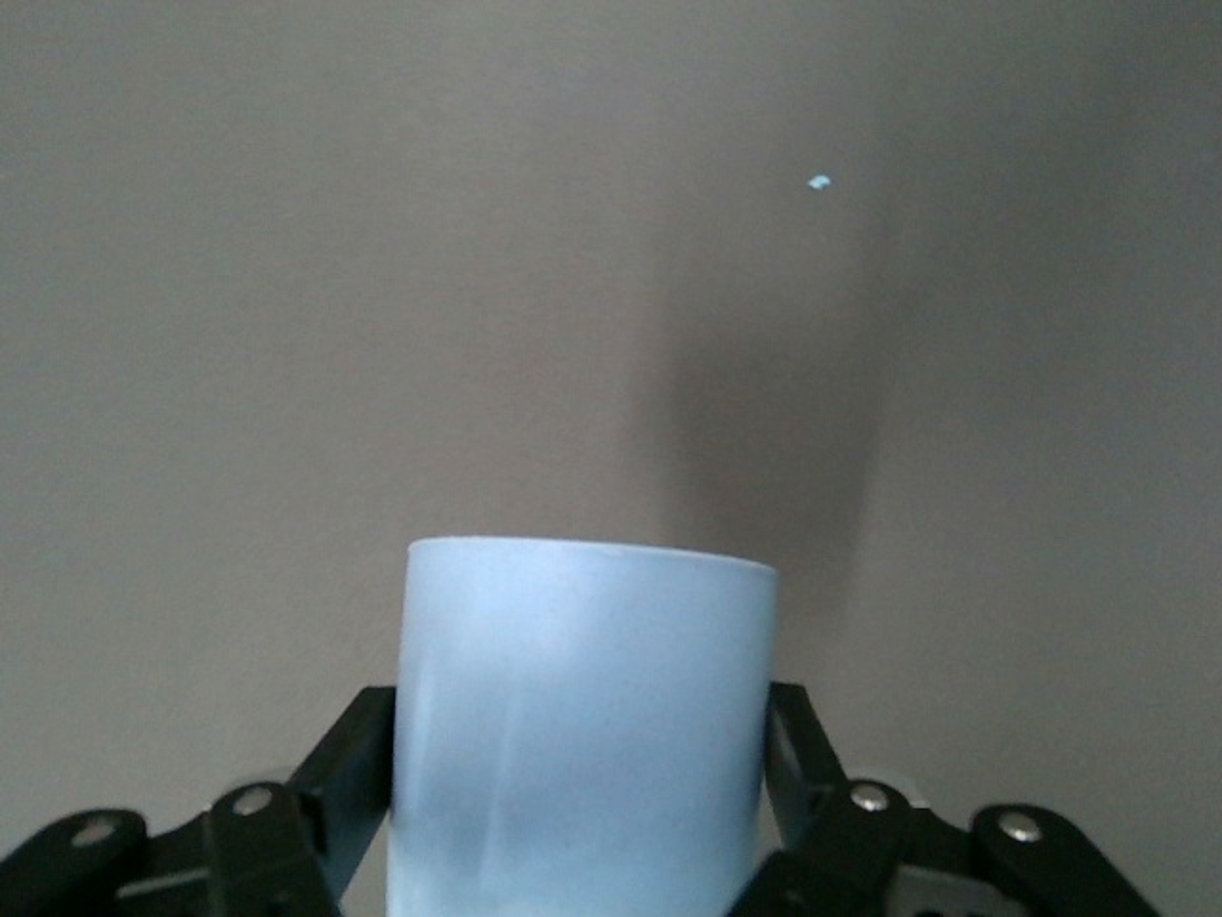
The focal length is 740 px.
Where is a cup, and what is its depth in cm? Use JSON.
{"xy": [583, 679], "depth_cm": 12.3}
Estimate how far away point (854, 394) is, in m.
0.29
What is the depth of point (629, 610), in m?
0.12
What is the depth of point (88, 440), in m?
0.30
